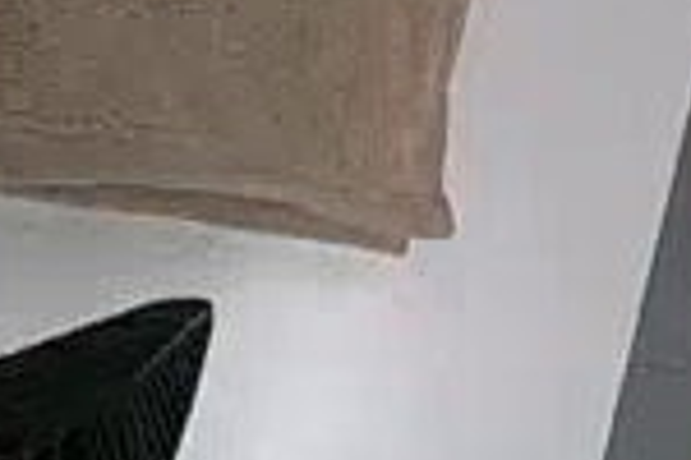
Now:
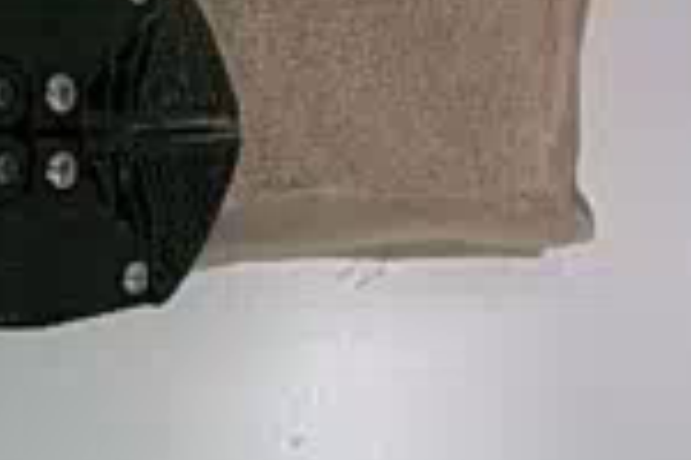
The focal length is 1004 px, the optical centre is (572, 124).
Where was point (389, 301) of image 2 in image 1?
[251, 277]
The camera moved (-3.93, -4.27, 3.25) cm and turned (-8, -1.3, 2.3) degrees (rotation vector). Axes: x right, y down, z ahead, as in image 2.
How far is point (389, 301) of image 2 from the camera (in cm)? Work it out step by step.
In image 1: (251, 277)
Lens distortion: small
With the camera's turn undone = (251, 277) rotated by (8, 1.3, -2.3) degrees = (283, 147)
Shift in y = 147 - 301 = -154 px
Pixels from centre = 147 - 124 = 23 px
Depth = (focal length · move down - pixels from centre · move ahead) / shift = (1004 · (-4.27) - 23 · 3.25) / (-154) = (-4287.08 - 74.75) / (-154) = -4361.83 / (-154) = 28.3 cm
